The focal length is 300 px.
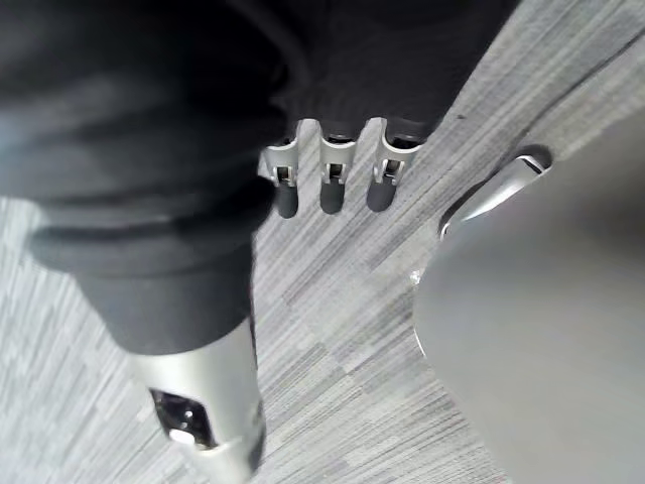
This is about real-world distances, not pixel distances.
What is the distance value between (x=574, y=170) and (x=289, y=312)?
2.187 ft

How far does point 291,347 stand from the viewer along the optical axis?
0.77m

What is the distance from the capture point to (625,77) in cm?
41.1

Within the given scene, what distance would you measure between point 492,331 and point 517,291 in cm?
2.2

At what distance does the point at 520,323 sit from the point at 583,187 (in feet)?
0.22

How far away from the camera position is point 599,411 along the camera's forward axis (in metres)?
0.11

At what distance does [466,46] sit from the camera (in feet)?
0.24

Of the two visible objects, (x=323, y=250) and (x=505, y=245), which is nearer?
(x=505, y=245)

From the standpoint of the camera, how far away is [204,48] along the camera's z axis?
1.62 inches

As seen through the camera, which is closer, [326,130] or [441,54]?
[441,54]

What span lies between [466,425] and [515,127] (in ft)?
1.83

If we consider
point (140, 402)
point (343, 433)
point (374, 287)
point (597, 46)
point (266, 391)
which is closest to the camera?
point (597, 46)

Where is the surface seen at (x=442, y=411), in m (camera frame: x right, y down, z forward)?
(0.263, 0.331, 0.624)

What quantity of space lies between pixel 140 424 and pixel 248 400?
4.696 feet

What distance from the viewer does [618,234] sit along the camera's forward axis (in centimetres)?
11.8

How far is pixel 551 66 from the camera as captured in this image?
44.7 cm

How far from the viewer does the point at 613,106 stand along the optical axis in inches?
16.69

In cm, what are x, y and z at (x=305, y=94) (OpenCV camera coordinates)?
(-0.3, -4.2, 8.2)

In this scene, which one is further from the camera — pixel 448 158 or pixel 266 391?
pixel 266 391

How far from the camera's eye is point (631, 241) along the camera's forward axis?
0.11m

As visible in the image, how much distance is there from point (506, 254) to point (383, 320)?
51.8cm

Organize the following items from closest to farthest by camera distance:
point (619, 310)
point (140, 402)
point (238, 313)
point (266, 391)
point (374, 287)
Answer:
point (238, 313), point (619, 310), point (374, 287), point (266, 391), point (140, 402)

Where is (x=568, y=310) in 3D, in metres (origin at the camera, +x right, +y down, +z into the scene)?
(0.103, 0.024, 0.124)
